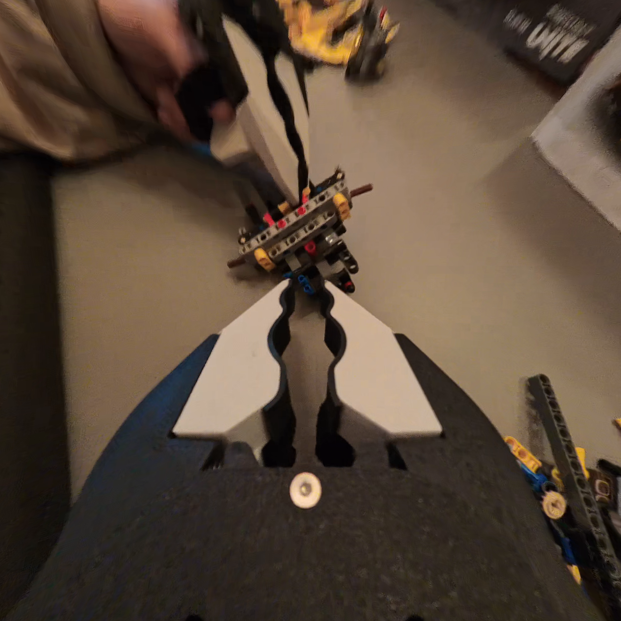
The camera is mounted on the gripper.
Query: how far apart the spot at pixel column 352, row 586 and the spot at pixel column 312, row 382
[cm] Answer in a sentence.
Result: The actual distance between the spot at pixel column 352, row 586 and the spot at pixel column 312, row 382 is close to 13.7 centimetres.
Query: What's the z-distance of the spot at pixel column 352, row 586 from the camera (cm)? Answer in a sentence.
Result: The photo places the spot at pixel column 352, row 586 at a depth of 3.9 centimetres.
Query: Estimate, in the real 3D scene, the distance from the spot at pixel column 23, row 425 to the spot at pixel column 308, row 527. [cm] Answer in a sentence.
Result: The distance separating the spot at pixel column 23, row 425 and the spot at pixel column 308, row 527 is roughly 19.8 centimetres.
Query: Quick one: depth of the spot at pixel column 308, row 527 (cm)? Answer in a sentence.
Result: The estimated depth of the spot at pixel column 308, row 527 from the camera is 4.5 centimetres.
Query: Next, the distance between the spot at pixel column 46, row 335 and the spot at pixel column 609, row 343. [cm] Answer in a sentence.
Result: Measured point to point, the spot at pixel column 46, row 335 and the spot at pixel column 609, row 343 are 39.2 centimetres apart.
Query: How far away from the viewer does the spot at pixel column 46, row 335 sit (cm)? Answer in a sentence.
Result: Along the camera's viewing axis, the spot at pixel column 46, row 335 is 17.8 centimetres out.
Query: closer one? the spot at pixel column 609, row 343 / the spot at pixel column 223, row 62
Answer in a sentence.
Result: In the comparison between the spot at pixel column 609, row 343 and the spot at pixel column 223, row 62, the closer to the camera is the spot at pixel column 223, row 62.
